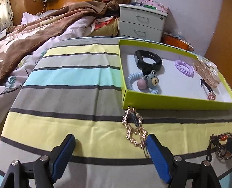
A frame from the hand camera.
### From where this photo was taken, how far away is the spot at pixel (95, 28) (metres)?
About 0.715 m

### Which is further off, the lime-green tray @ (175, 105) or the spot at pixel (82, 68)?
The spot at pixel (82, 68)

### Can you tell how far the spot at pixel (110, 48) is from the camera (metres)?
About 0.249 m

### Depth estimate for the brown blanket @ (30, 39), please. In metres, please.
About 0.425 m

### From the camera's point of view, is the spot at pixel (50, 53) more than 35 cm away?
No

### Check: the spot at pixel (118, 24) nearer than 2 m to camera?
Yes

